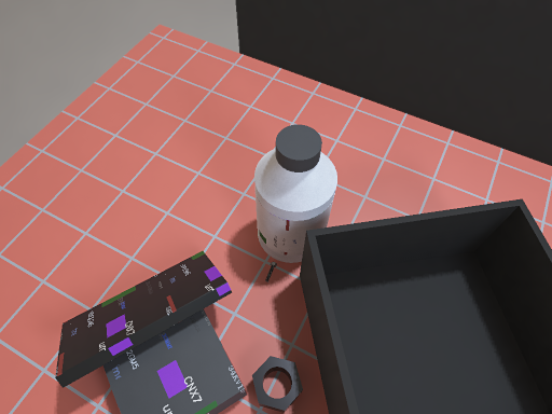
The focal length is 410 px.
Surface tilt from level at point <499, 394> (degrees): 0
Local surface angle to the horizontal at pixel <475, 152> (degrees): 0
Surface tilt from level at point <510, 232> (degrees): 90
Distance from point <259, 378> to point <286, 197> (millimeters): 129
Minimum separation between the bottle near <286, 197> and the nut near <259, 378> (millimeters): 82
